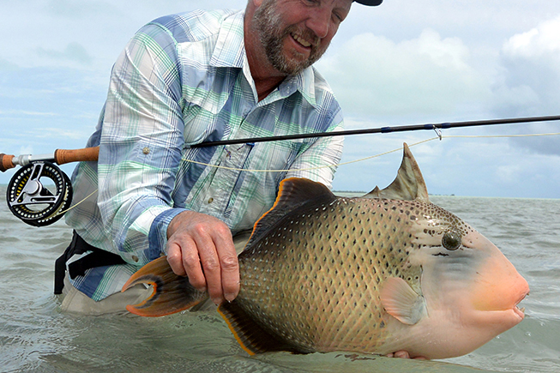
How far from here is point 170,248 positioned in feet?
6.38

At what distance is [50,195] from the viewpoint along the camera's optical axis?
3.09 m

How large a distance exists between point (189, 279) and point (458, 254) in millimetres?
950

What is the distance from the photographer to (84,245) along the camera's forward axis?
3406mm

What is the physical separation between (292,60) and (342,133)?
1.45 feet

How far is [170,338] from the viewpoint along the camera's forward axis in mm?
2764

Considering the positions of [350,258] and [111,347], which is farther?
[111,347]

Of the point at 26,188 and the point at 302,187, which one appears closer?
the point at 302,187

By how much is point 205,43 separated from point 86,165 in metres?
0.95

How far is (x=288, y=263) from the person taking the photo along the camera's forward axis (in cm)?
209

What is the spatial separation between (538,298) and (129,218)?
3.07m

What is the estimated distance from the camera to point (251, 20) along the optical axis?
2974mm

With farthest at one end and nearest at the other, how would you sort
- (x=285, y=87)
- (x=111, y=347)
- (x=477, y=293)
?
(x=285, y=87) → (x=111, y=347) → (x=477, y=293)

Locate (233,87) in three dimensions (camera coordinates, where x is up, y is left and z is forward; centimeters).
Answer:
(51, 23, 302)

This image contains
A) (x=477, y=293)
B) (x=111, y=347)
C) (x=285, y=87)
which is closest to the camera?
(x=477, y=293)

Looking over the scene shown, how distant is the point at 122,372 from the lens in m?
2.20

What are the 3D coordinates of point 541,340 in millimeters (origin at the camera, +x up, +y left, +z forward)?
(-794, -1347, 2968)

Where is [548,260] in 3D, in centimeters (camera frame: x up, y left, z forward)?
(-78, -283, 609)

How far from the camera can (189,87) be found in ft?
9.46

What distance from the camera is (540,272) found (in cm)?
531

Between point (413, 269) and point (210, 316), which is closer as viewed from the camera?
point (413, 269)

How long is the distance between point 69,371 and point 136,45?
1496 mm

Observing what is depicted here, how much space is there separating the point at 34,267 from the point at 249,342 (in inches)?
148
